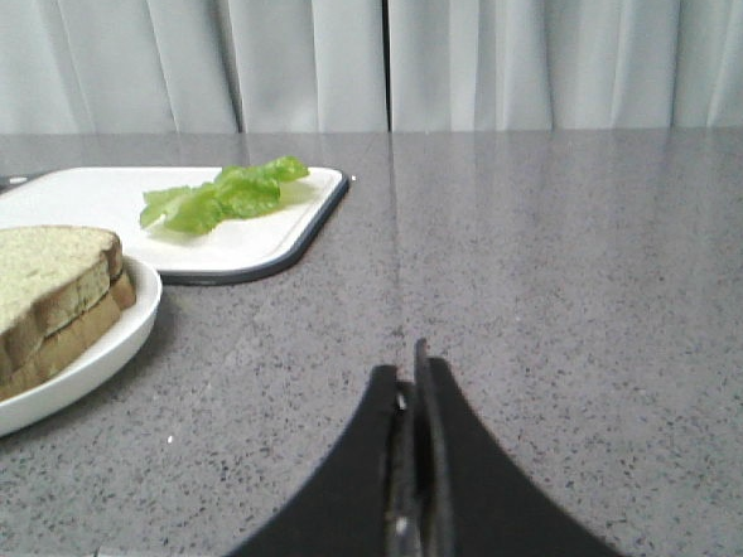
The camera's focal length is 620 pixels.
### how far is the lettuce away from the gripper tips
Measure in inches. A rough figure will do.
16

